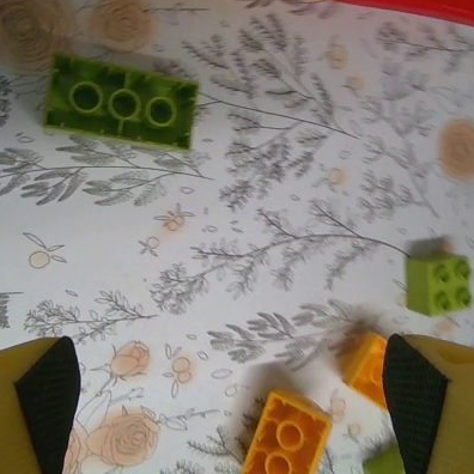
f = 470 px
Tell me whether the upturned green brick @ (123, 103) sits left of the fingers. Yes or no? yes
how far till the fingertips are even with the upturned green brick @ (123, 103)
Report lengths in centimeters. Still 12.9 cm.
